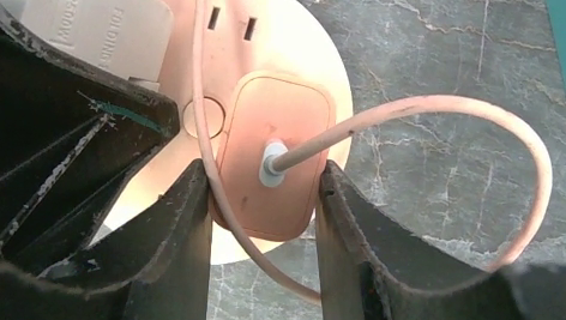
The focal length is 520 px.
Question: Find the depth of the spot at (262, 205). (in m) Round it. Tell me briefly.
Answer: Looking through the camera, the spot at (262, 205) is about 0.13m away.

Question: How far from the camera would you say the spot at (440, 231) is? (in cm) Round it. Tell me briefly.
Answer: The spot at (440, 231) is at a depth of 21cm.

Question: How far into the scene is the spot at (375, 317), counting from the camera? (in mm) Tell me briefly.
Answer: The spot at (375, 317) sits 71mm from the camera.

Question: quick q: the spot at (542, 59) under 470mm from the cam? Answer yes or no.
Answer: yes

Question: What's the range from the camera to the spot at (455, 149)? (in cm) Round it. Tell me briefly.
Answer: In camera coordinates, the spot at (455, 149) has a depth of 21cm.

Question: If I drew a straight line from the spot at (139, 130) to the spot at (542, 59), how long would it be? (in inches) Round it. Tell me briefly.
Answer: Measured in 3D, the distance from the spot at (139, 130) to the spot at (542, 59) is 6in.

